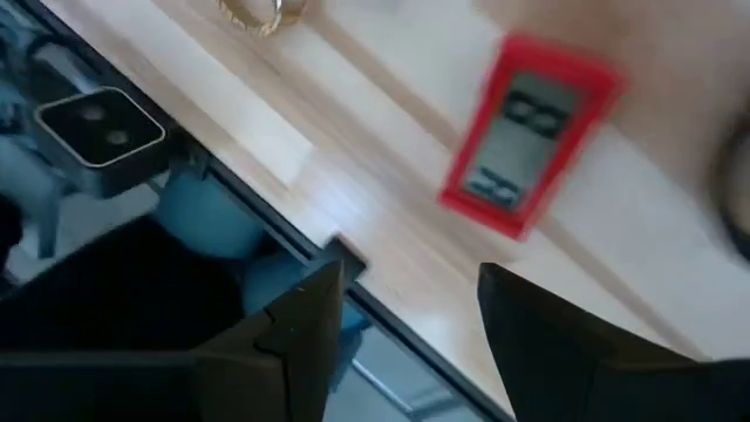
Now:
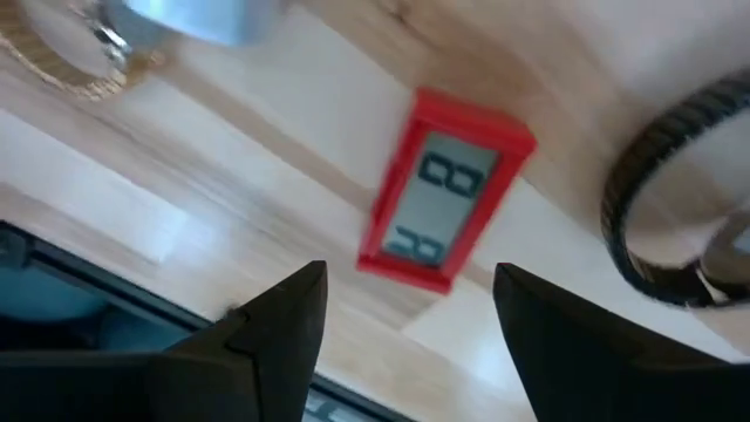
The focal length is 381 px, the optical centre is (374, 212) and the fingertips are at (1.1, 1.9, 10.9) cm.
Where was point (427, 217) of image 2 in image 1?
[508, 159]
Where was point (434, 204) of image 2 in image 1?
[516, 145]
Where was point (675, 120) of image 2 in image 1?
out of view
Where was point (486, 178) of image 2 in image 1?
[570, 120]
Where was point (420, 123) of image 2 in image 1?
[508, 61]
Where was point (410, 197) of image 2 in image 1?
[494, 136]
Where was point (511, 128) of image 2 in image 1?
[599, 66]
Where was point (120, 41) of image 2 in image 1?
out of view
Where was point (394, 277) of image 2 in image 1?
[472, 216]
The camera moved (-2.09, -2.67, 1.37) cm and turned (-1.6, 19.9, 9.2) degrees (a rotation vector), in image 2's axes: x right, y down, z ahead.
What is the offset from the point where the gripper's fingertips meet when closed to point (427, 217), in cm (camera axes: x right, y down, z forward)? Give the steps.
Same point in image 1: (508, 159)
Lens distortion: small
With the camera's turn undone = (508, 159) rotated by (1.6, -19.9, -9.2) degrees = (361, 142)
Parallax in y = 142 - 217 = -75 px
Pixels from centre = 142 - 212 = -70 px
Depth = (focal length * move down - pixels from centre * move ahead) / parallax = (381 * (-2.67) - (-70) * 1.37) / (-75) = (-1017.27 - (-95.9)) / (-75) = -921.37 / (-75) = 12.3 cm
Right of the camera = (x - centre x) * depth / focal length = (427 - 374) * 12.3 / 381 = 1.7 cm
Down from the camera = (y - centre y) * depth / focal length = (217 - 212) * 12.3 / 381 = 0.2 cm
From the fingertips = (right, down, depth) - fingertips = (1.7, 0.2, 12.3) - (1.1, 1.9, 10.9) = (0.6, -1.7, 1.4) cm
Between the fingers? no
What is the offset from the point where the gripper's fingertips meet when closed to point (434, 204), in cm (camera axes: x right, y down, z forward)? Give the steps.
Same point in image 1: (516, 145)
Lens distortion: small
With the camera's turn undone = (516, 145) rotated by (1.6, -19.9, -9.2) degrees = (366, 128)
Parallax in y = 128 - 204 = -76 px
Pixels from centre = 128 - 212 = -84 px
Depth = (focal length * move down - pixels from centre * move ahead) / parallax = (381 * (-2.67) - (-84) * 1.37) / (-76) = (-1017.27 - (-115.08)) / (-76) = -902.19 / (-76) = 11.9 cm
Right of the camera = (x - centre x) * depth / focal length = (434 - 374) * 11.9 / 381 = 1.9 cm
Down from the camera = (y - centre y) * depth / focal length = (204 - 212) * 11.9 / 381 = -0.2 cm
From the fingertips = (right, down, depth) - fingertips = (1.9, -0.2, 11.9) - (1.1, 1.9, 10.9) = (0.8, -2.1, 1.0) cm
Between the fingers? no
